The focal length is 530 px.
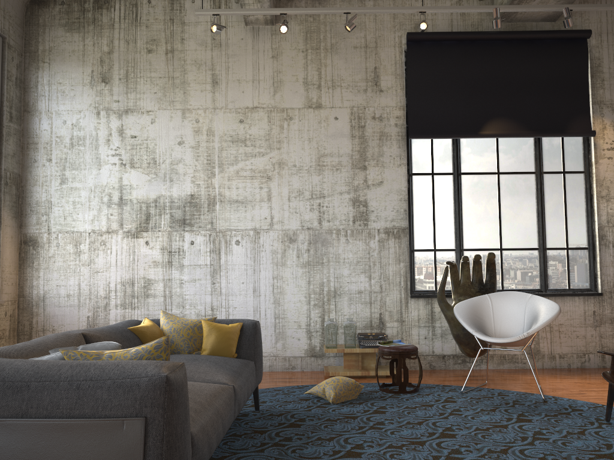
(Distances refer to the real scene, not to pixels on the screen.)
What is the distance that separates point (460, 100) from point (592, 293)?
3.07 meters

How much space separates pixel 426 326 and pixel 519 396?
1839 millimetres

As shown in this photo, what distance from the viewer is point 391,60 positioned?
721 centimetres

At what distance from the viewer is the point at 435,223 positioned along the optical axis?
23.5 ft

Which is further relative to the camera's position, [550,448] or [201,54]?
[201,54]

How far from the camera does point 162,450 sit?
196 centimetres

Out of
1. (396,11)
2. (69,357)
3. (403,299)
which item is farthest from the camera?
(403,299)

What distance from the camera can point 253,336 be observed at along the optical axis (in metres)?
4.54

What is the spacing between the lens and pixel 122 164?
7131mm

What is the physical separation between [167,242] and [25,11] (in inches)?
148

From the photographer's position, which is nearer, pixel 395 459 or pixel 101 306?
pixel 395 459

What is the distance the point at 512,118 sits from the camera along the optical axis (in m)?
7.13

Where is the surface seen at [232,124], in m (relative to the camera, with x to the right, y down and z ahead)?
(-1.01, -1.66, 7.16)

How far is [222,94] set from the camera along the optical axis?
7190 millimetres

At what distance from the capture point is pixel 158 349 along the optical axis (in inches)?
90.4

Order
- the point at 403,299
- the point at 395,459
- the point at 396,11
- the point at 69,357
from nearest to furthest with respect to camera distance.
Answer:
the point at 69,357
the point at 395,459
the point at 396,11
the point at 403,299

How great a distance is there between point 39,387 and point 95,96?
6.08 m

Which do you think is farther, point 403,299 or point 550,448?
point 403,299

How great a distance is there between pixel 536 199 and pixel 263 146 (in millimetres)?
3754

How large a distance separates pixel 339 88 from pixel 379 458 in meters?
5.13

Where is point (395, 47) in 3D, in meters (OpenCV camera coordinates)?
(1.20, -2.72, 7.23)

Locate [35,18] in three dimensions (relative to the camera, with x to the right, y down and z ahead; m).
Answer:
(-3.72, -3.13, 7.27)

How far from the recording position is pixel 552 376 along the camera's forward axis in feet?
20.8
